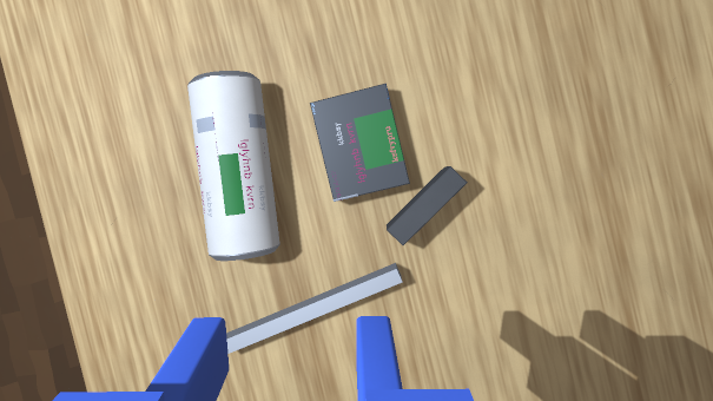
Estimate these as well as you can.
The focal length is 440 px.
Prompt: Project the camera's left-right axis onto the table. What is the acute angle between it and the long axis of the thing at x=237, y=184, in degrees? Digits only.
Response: 83

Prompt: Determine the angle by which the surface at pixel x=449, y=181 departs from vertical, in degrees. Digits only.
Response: 89

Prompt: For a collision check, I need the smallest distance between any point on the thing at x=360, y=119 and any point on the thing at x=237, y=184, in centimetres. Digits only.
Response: 3.5

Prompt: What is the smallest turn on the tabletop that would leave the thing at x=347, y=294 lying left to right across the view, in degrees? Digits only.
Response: 24

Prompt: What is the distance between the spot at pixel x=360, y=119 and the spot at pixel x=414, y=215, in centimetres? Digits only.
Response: 8.1

